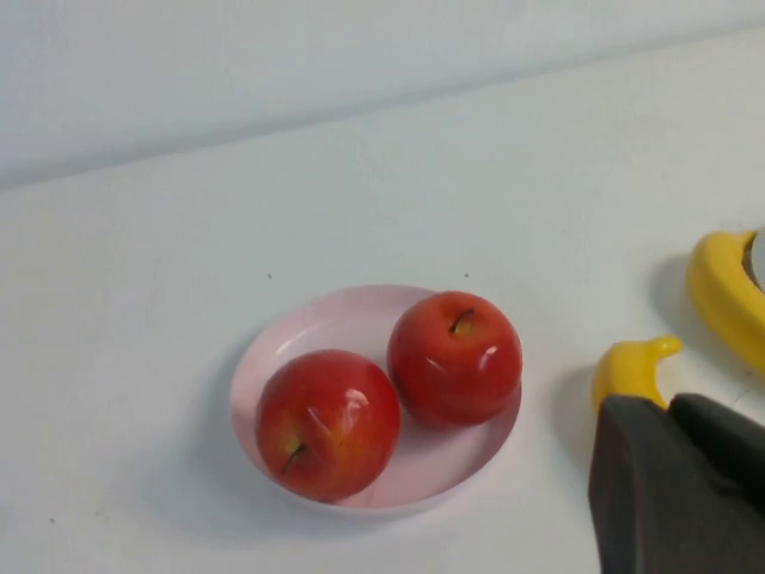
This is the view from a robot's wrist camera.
(1) From the camera's view, which of left or right makes the statement 'the banana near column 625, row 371 lies to the ___ of the apple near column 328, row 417' untrue?
Solution: left
(2) Would pushing the apple toward the banana send it rightward in this image?
Solution: yes
